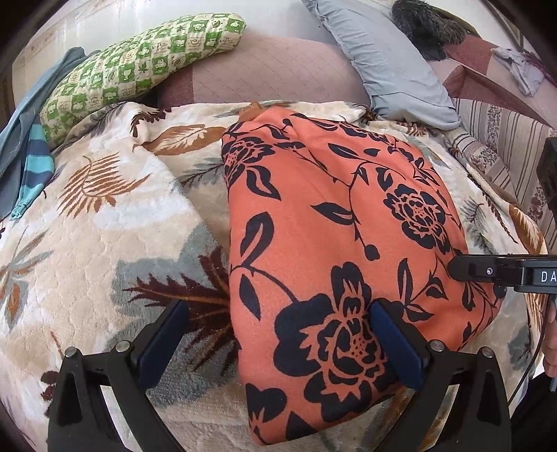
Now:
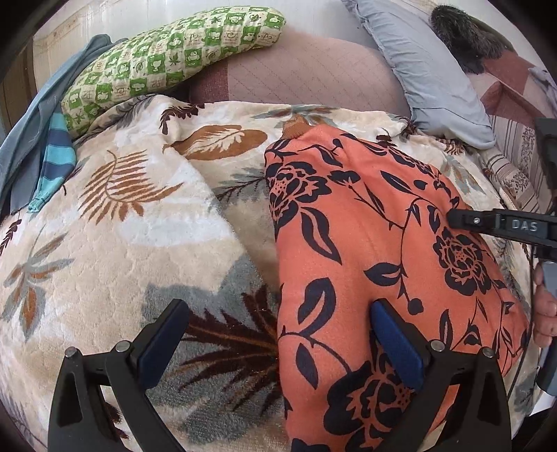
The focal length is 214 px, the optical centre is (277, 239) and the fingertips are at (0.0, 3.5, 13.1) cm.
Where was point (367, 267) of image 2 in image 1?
[311, 204]
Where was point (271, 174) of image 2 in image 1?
[226, 151]
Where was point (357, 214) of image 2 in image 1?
[300, 168]
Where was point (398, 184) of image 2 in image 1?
[345, 152]
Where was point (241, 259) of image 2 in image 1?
[198, 227]
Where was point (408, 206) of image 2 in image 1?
[354, 169]
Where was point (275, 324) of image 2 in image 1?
[228, 280]
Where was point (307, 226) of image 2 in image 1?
[251, 179]
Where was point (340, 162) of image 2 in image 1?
[289, 137]
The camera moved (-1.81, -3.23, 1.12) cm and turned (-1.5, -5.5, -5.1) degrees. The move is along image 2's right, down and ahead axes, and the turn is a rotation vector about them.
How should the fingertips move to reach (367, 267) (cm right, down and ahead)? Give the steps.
Match in image 1: (311, 204)
Lens distortion: small
Without the rotation = (311, 204) rotated by (1.5, 5.5, 5.1) degrees = (336, 202)
Parallax in y = 202 - 267 = -65 px
Pixels from centre = 202 - 239 = -37 px
Depth = (focal length * move down - pixels from centre * move ahead) / parallax = (214 * (-3.23) - (-37) * 1.12) / (-65) = (-691.22 - (-41.44)) / (-65) = -649.78 / (-65) = 10.0 cm
Right of the camera ~ 4.5 cm
Down from the camera ~ 1.4 cm
Offset = (right, down, depth) - fingertips = (4.5, 1.4, 10.0) - (0.0, 3.5, 13.1) = (4.5, -2.1, -3.1) cm
Would the fingertips close on that exact spot? no
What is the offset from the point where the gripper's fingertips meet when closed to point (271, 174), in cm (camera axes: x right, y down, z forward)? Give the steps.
Match in image 1: (226, 151)
Lens distortion: too large to triangulate
Estimated depth ~ 16.1 cm
Right of the camera = (x - centre x) * depth / focal length = (271 - 277) * 16.1 / 214 = -0.5 cm
Down from the camera = (y - centre y) * depth / focal length = (174 - 239) * 16.1 / 214 = -4.9 cm
Offset = (right, down, depth) - fingertips = (-0.5, -4.9, 16.1) - (0.0, 3.5, 13.1) = (-0.5, -8.4, 3.0) cm
Would the fingertips close on that exact spot? no
